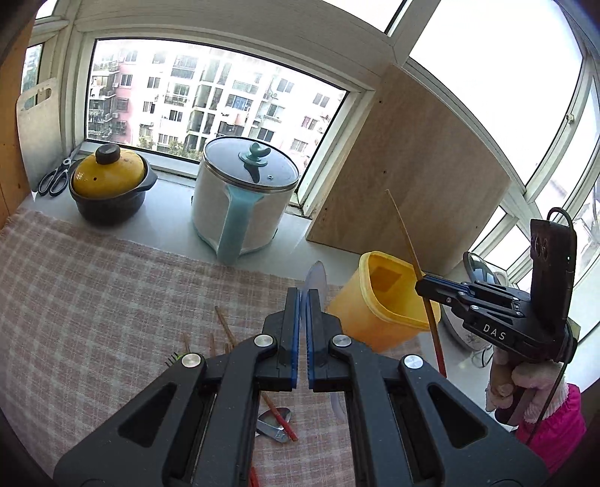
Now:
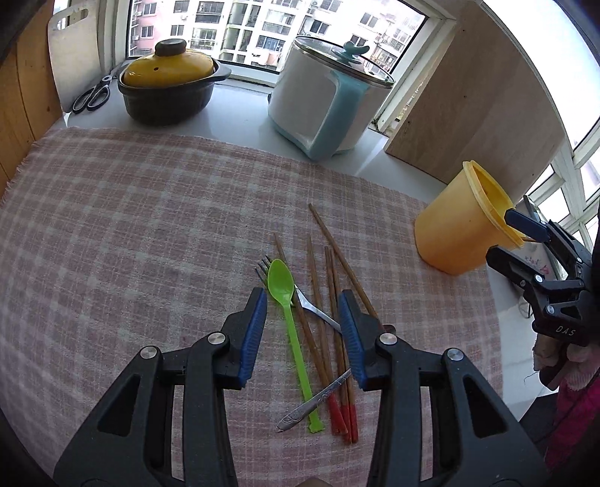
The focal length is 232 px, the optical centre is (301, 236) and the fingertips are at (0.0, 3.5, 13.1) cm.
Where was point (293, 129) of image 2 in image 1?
[206, 235]
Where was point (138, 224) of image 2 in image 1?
[87, 318]
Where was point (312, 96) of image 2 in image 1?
[216, 208]
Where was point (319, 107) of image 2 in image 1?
[220, 218]
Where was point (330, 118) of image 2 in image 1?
[225, 231]
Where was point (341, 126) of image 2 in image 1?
[235, 237]
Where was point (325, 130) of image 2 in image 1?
[224, 241]
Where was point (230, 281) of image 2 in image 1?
[150, 368]
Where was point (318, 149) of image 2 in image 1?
[223, 256]
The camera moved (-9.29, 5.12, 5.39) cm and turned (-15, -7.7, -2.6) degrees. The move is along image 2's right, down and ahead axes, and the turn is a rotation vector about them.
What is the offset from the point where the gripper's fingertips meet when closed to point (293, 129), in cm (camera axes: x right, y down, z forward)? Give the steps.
Match in image 1: (206, 235)
Lens distortion: too large to triangulate
Estimated depth ~ 31.3 cm
Right of the camera ~ -1.2 cm
Down from the camera ~ -15.6 cm
From the fingertips = (right, down, depth) - fingertips = (-1.2, -15.6, 31.3) - (0.0, 3.5, 13.1) = (-1.2, -19.1, 18.2) cm
Between the fingers? no
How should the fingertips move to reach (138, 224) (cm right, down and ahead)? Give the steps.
Match in image 1: (87, 318)
Lens distortion: too large to triangulate
Estimated depth ~ 19.7 cm
Right of the camera ~ -16.9 cm
Down from the camera ~ -1.2 cm
From the fingertips = (right, down, depth) - fingertips = (-16.9, -1.2, 19.7) - (0.0, 3.5, 13.1) = (-16.9, -4.7, 6.6) cm
Between the fingers? no
